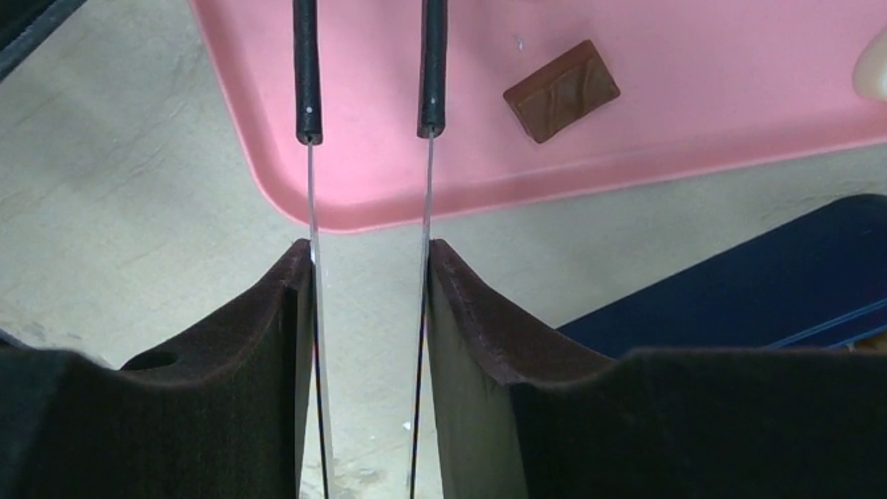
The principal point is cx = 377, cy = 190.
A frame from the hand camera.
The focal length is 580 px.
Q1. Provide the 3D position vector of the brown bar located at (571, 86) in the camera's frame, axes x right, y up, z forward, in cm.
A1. [6.6, 3.5, 19.7]

